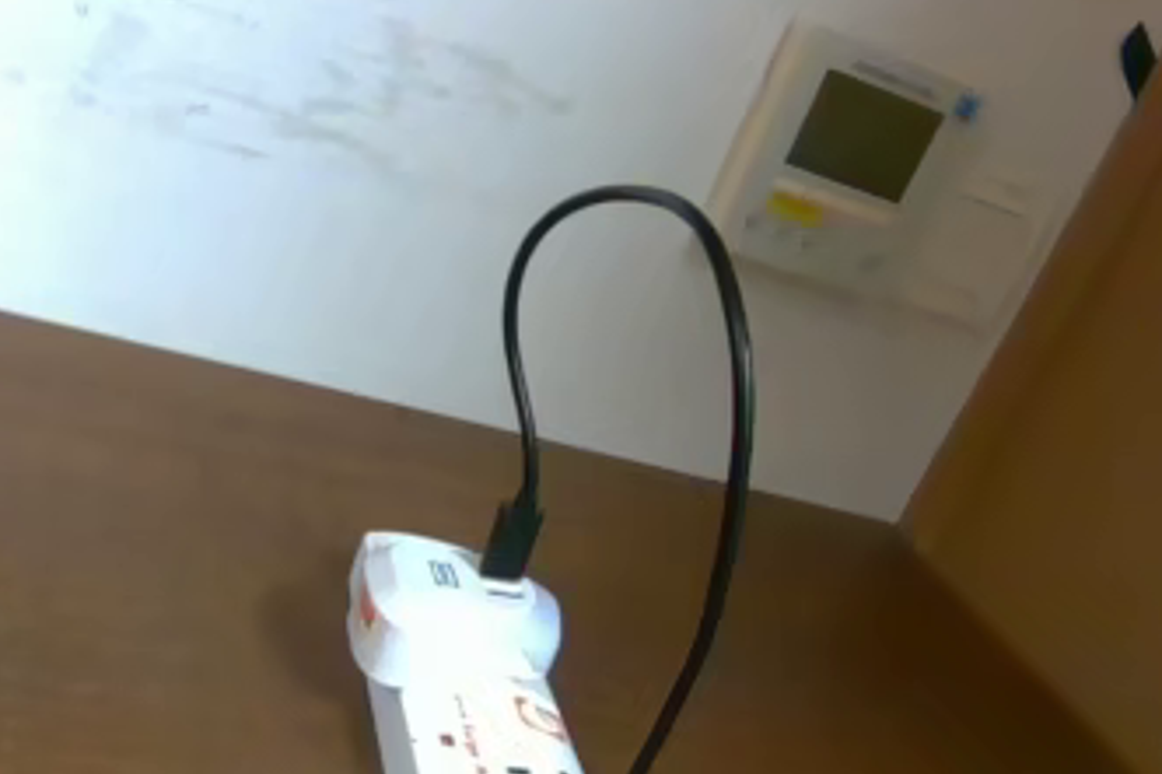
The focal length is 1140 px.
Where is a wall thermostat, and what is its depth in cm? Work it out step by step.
Position in the image: (852, 155)
Endpoints: (798, 274), (892, 56)
Size in pixels = √((892 - 798)² + (274 - 56)²) = 237 px
Physical size ≈ 12.6 cm
Depth = focal length × physical size / size in pixels = 1140 × 12.6 / 237 = 60.6 cm
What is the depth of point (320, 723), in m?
0.393
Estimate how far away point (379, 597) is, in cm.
37.7
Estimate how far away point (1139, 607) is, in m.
0.605
